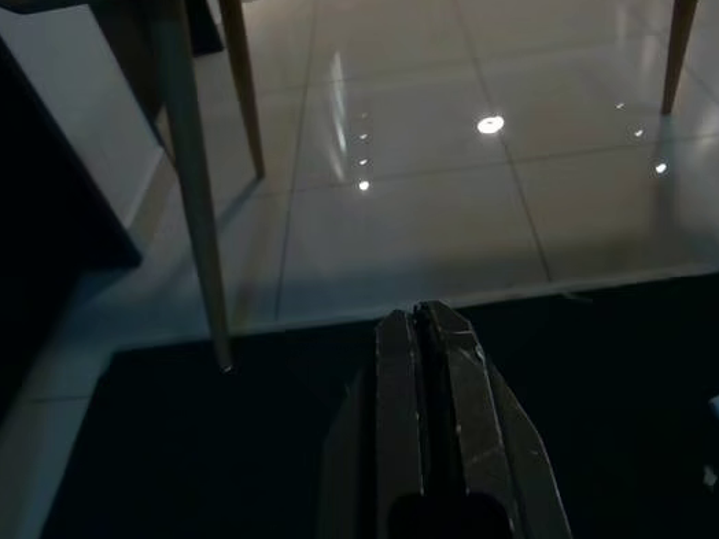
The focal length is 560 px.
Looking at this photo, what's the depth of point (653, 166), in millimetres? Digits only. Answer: 1221
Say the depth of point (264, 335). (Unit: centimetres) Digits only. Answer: 110.8
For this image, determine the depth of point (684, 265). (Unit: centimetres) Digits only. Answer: 102.6
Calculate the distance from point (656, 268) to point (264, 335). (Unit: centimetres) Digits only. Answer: 75.6
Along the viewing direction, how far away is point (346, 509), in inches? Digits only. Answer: 2.7
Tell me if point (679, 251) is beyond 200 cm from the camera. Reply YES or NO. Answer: NO
